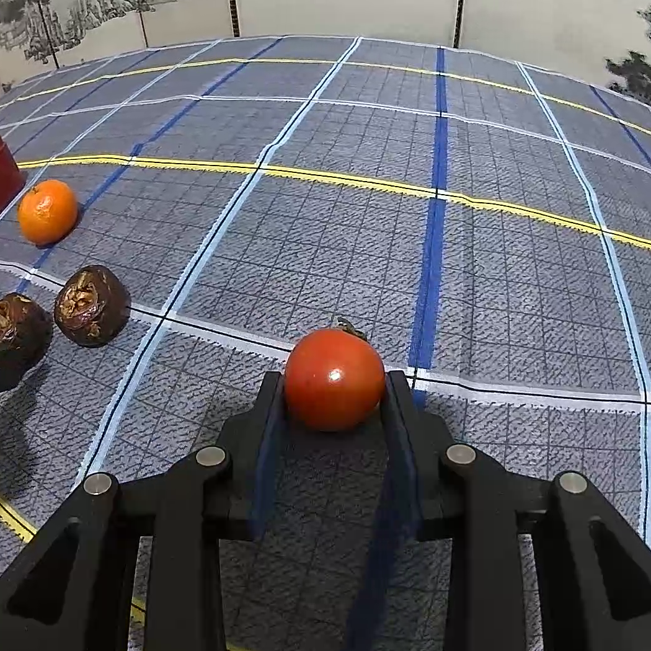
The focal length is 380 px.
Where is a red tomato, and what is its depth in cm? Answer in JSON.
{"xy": [333, 378], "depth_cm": 10.4}
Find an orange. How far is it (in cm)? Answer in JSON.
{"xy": [47, 210], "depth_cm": 16.9}
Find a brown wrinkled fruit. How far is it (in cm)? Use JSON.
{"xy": [92, 302], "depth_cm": 13.4}
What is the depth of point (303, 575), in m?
0.09
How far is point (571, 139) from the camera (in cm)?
25.3
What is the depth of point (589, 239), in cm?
17.7
